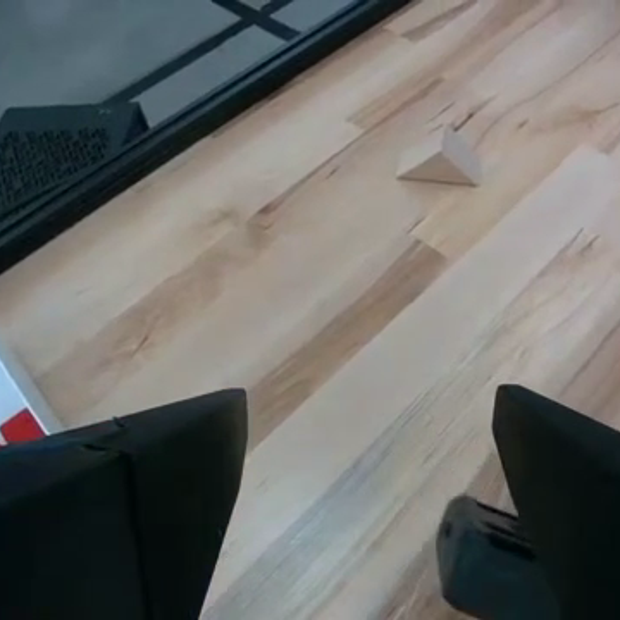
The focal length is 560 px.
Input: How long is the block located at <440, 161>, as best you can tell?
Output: 52 mm
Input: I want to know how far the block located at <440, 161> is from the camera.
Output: 383 mm
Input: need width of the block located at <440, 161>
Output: 35 mm
